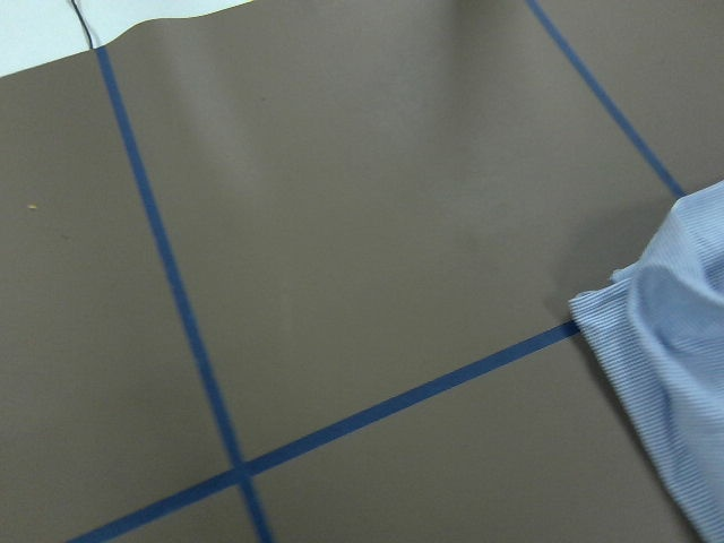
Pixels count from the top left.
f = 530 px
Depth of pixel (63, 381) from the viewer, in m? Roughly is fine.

0.37 m.

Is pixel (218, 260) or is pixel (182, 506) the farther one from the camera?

Pixel (218, 260).

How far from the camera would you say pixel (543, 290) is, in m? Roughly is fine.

0.39 m.

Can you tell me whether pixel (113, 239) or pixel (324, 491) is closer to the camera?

Pixel (324, 491).

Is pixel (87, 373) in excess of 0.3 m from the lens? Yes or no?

Yes.

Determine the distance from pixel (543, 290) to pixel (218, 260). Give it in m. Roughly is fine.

0.25 m.

